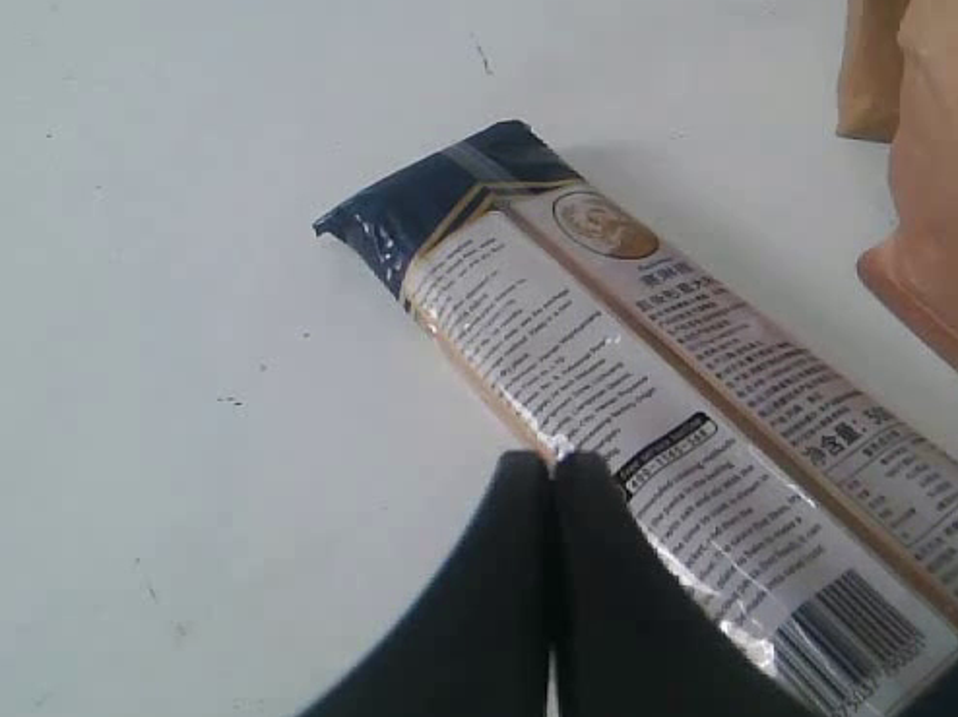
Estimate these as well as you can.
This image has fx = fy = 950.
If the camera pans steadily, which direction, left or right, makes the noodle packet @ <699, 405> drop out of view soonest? Left
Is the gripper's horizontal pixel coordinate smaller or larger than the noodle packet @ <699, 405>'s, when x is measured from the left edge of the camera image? Smaller
